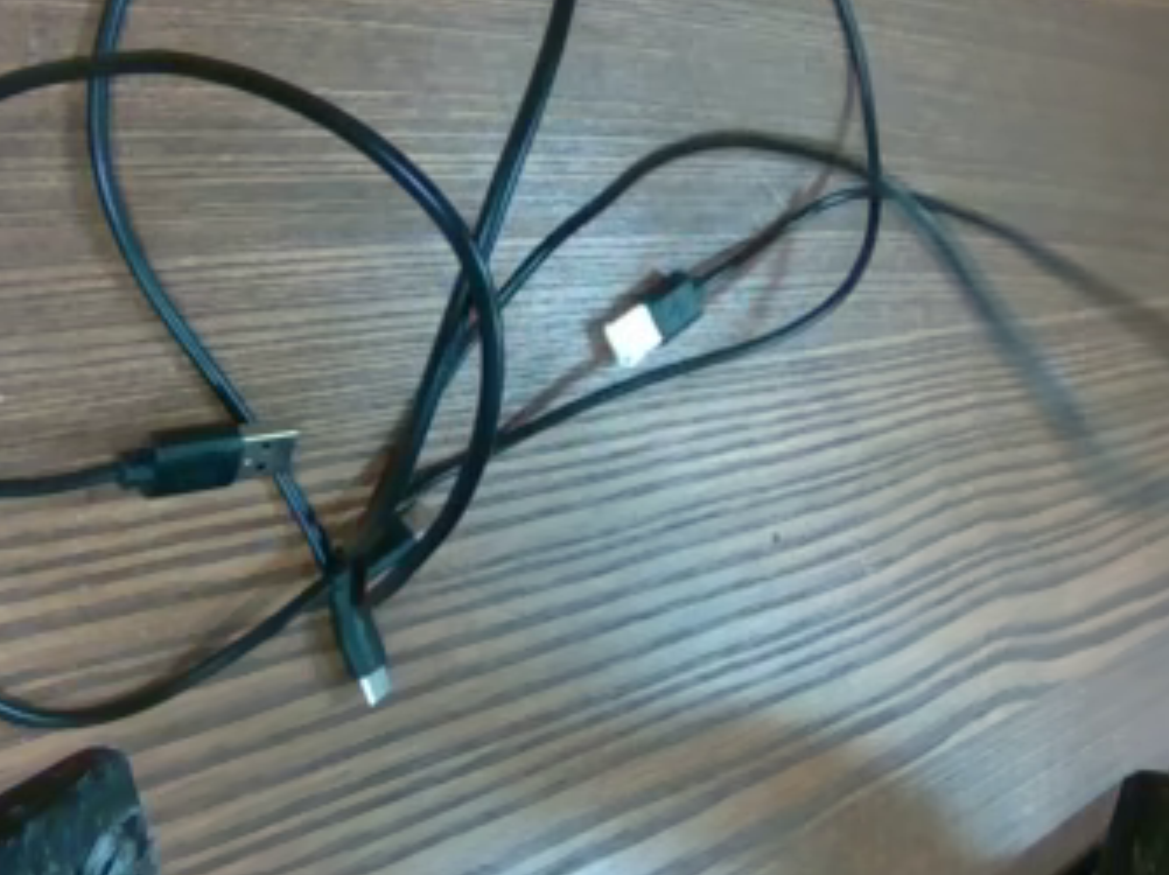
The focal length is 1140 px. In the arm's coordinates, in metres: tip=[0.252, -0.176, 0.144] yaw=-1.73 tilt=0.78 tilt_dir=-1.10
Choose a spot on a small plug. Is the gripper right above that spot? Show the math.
Small plug: at (656, 320)
Where the gripper would land: (118, 564)
Error right in the picture ≈ 0.131 m
Error up in the picture ≈ 0.053 m
Picture right, in the arm's axes = (cos(yaw), sin(yaw)) = (cos(-1.73), sin(-1.73)) = (-0.159, -0.987)
Picture up, in the arm's axes = (-sin(yaw), cos(yaw)) = (0.987, -0.159)
Move = error right × picture right + error up × picture up = 0.131 × (-0.159, -0.987) + 0.053 × (0.987, -0.159) = (0.031, -0.138) m
New position = tip + move = (0.252, -0.176) + (0.031, -0.138) = (0.283, -0.314) m
Length of the move = √(0.031² + (-0.138)²) = 0.141 m
Lined up (within 0.02 m)? 0.141 ≥ 0.02, so no
